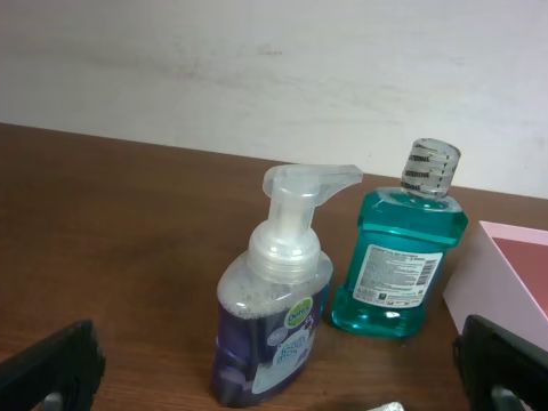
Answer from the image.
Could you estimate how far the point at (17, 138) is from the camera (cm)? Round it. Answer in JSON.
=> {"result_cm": 58}
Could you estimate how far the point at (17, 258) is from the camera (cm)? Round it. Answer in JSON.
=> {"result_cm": 35}
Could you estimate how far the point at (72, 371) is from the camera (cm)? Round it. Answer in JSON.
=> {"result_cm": 8}
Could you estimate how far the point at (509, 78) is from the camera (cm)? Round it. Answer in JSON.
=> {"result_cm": 54}
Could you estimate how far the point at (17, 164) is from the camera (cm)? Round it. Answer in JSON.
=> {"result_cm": 51}
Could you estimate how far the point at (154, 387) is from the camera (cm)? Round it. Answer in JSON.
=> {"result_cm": 26}
